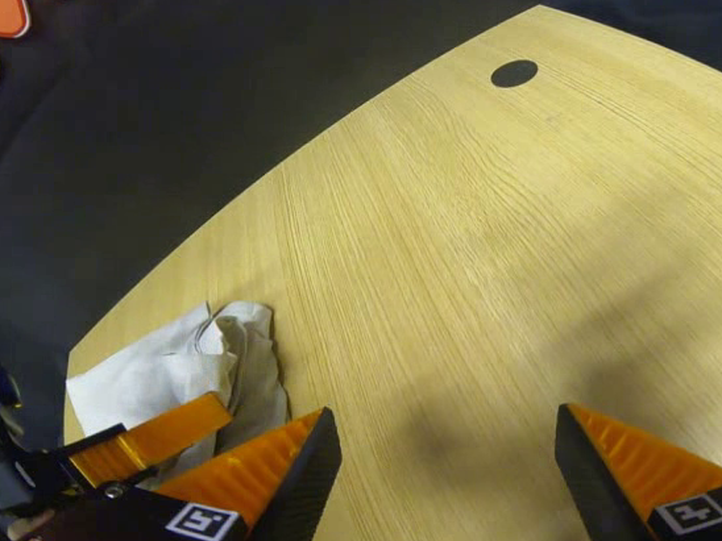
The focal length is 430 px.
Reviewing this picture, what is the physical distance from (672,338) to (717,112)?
0.210 m

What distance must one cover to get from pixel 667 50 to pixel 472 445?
0.424 metres

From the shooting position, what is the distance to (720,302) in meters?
0.173

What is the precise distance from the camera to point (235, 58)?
42.0 centimetres

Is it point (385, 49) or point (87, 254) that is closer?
point (385, 49)

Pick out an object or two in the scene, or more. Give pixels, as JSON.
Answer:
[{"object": "trousers", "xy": [183, 370]}]

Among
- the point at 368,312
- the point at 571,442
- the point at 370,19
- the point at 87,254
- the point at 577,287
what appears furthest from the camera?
the point at 87,254

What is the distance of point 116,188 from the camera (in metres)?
0.517

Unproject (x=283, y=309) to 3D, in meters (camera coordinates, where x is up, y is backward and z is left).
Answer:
(-0.044, -0.403, 0.075)

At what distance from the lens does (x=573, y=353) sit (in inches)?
8.65

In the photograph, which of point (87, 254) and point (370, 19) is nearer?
point (370, 19)

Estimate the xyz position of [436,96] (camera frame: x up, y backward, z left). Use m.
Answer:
(0.226, -0.441, -0.082)

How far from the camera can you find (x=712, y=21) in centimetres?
29.2

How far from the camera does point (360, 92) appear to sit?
517 mm

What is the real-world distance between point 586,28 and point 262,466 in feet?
1.738

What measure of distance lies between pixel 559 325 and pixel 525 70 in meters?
0.319

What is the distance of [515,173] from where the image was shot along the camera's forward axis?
31.5cm

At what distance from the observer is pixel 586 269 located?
0.240 metres
